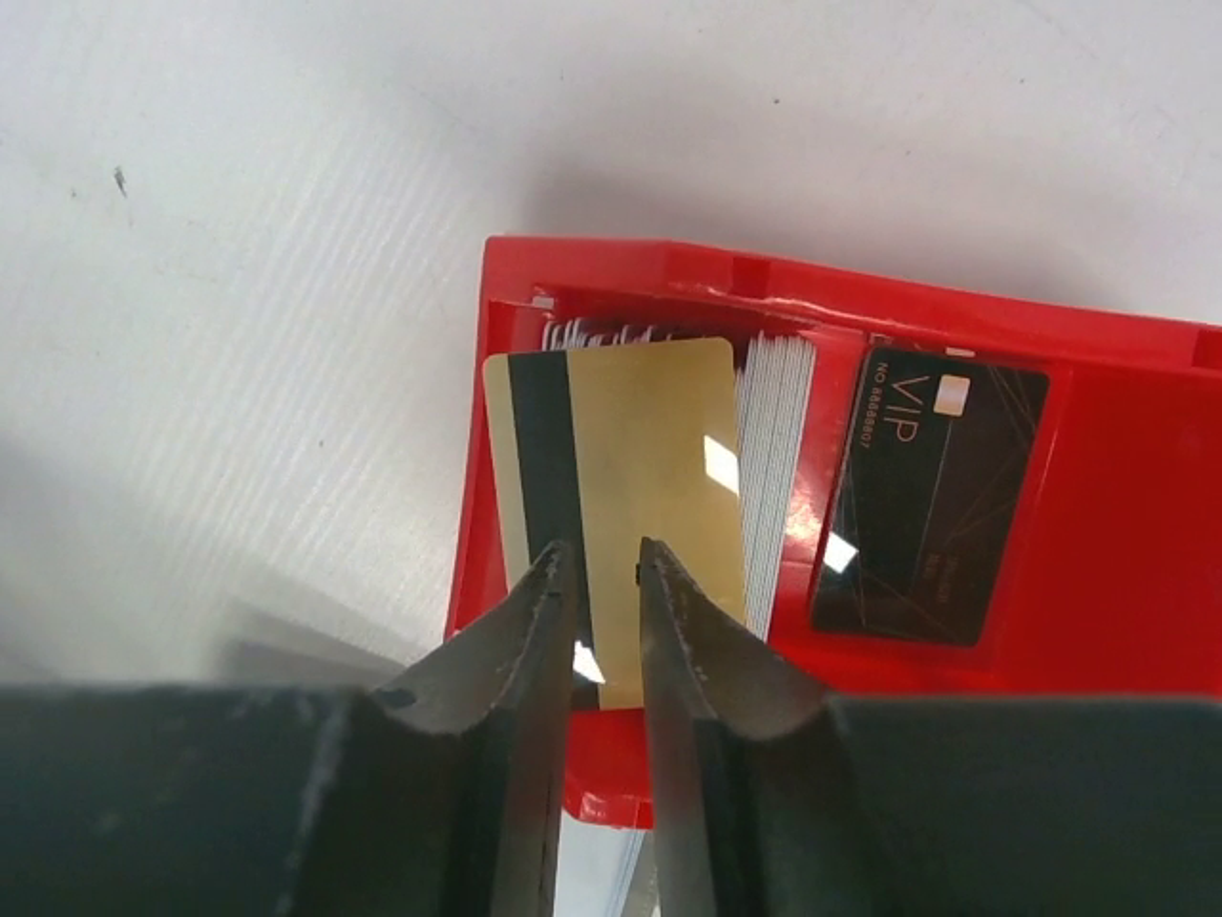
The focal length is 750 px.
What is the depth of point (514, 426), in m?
0.163
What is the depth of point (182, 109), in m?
0.201
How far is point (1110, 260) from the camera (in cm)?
21.2
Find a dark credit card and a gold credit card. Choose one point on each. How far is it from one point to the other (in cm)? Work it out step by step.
Dark credit card: at (944, 428), depth: about 21.9 cm
Gold credit card: at (613, 438), depth: about 16.3 cm
Offset in the image plane: about 9.7 cm
Depth offset = 21.9 - 16.3 = 5.6 cm
Distance = sqrt(offset in the image plane^2 + depth offset^2) = sqrt(9.7^2 + 5.6^2) = 11.2 cm
